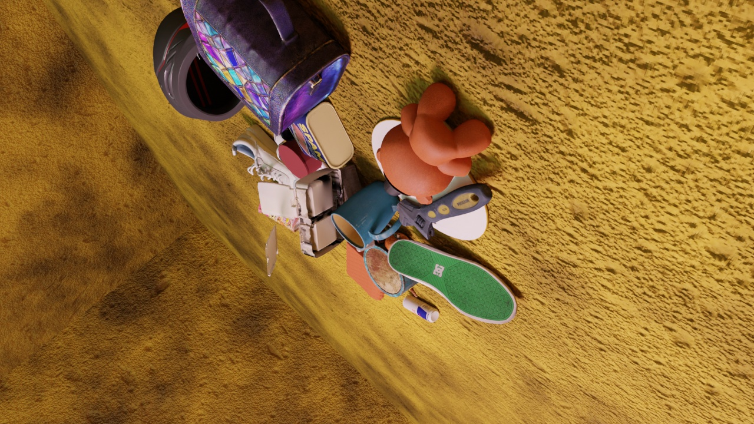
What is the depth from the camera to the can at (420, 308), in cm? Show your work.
Edges: (403, 299), (438, 318)
Real size parallel to the image plane ≈ 8.9 cm
Size in the image = √((438 - 403)² + (318 - 299)²) = 40 px
Focal length ≈ 540 px
Distance = focal length × real size / size in the image = 540 × 8.9 / 40 = 120.2 cm
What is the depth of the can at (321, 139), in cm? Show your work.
Edges: (308, 112), (342, 167)
Real size parallel to the image plane ≈ 11.1 cm
Size in the image = √((342 - 308)² + (167 - 112)²) = 65 px
Distance = focal length × real size / size in the image = 540 × 11.1 / 65 = 92.2 cm
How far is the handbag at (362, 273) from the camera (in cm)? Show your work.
Edges: (347, 243), (378, 300)
Real size parallel to the image plane ≈ 14.7 cm
Size in the image = √((378 - 347)² + (300 - 243)²) = 65 px
Distance = focal length × real size / size in the image = 540 × 14.7 / 65 = 122.1 cm
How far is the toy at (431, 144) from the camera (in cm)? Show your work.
Edges: (400, 192), (477, 119)
Real size parallel to the image plane ≈ 13.2 cm
Size in the image = √((477 - 400)² + (192 - 119)²) = 106 px
Distance = focal length × real size / size in the image = 540 × 13.2 / 106 = 67.2 cm
